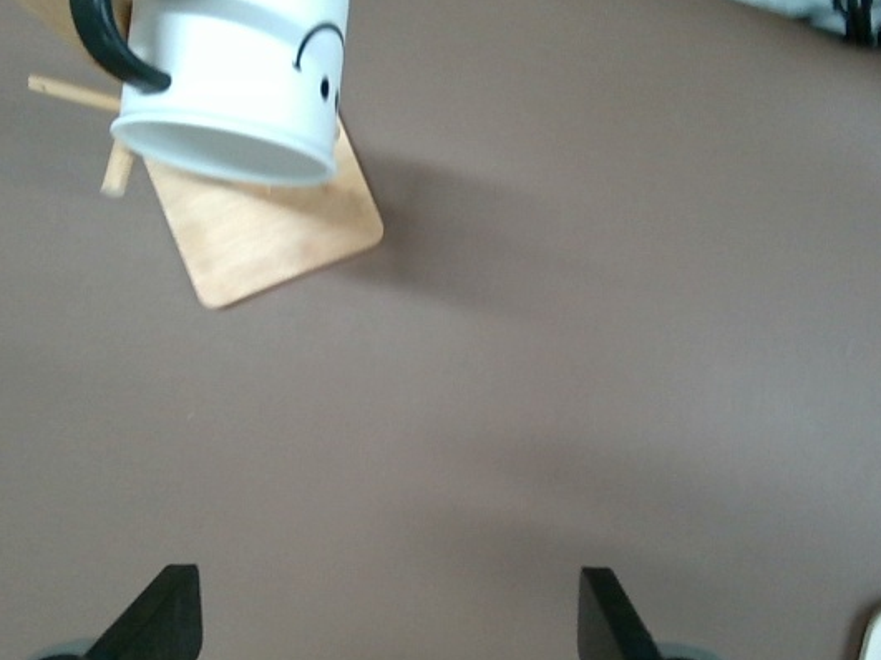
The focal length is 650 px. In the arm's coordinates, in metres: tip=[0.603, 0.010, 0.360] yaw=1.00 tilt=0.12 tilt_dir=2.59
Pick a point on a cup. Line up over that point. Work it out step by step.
Cup: pixel (236, 67)
Where the gripper would land: (420, 448)
Offset right in the image: about -0.060 m
Offset up in the image: about 0.175 m
Image right, in the arm's axes = (cos(yaw), sin(yaw)) = (cos(1.00), sin(1.00)) = (0.540, 0.841)
Image up, in the arm's axes = (-sin(yaw), cos(yaw)) = (-0.841, 0.540)
Move = offset right * image right + offset up * image up = -0.060 * (0.540, 0.841) + 0.175 * (-0.841, 0.540) = (-0.180, 0.044) m
Target = tip + move = (0.603, 0.010) + (-0.180, 0.044) = (0.423, 0.054) m
Length of the move = sqrt((-0.180)^2 + 0.044^2) = 0.185 m
Already lined up (within 0.02 m)? 0.185 >= 0.02, so no
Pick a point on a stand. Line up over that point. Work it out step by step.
Stand: pixel (271, 231)
Where the gripper would land: (420, 448)
Offset right in the image: about -0.118 m
Offset up in the image: about 0.178 m
Image right, in the arm's axes = (cos(yaw), sin(yaw)) = (cos(1.00), sin(1.00)) = (0.540, 0.841)
Image up, in the arm's axes = (-sin(yaw), cos(yaw)) = (-0.841, 0.540)
Move = offset right * image right + offset up * image up = -0.118 * (0.540, 0.841) + 0.178 * (-0.841, 0.540) = (-0.213, -0.003) m
Target = tip + move = (0.603, 0.010) + (-0.213, -0.003) = (0.390, 0.007) m
Length of the move = sqrt((-0.213)^2 + (-0.003)^2) = 0.213 m
Already lined up (within 0.02 m)? 0.213 >= 0.02, so no
